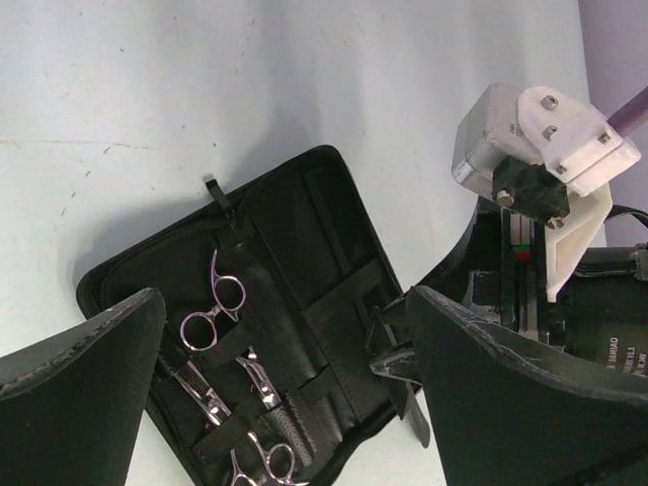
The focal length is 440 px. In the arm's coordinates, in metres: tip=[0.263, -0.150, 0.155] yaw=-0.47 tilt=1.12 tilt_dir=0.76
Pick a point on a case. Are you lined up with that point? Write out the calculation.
Case: at (287, 230)
Going straight down, the gripper lands at: (153, 302)
Gap right in the picture ≈ 0.092 m
Gap up in the picture ≈ 0.052 m
Picture right, in the arm's axes = (cos(yaw), sin(yaw)) = (cos(-0.47), sin(-0.47)) = (0.892, -0.453)
Picture up, in the arm's axes = (-sin(yaw), cos(yaw)) = (0.453, 0.892)
Move = gap right * picture right + gap up * picture up = 0.092 * (0.892, -0.453) + 0.052 * (0.453, 0.892) = (0.106, 0.005) m
Goal = tip + move = (0.263, -0.150) + (0.106, 0.005) = (0.369, -0.145) m
Distance to move = sqrt(0.106^2 + 0.005^2) = 0.106 m
Lined up (within 0.02 m)? 0.106 >= 0.02, so no
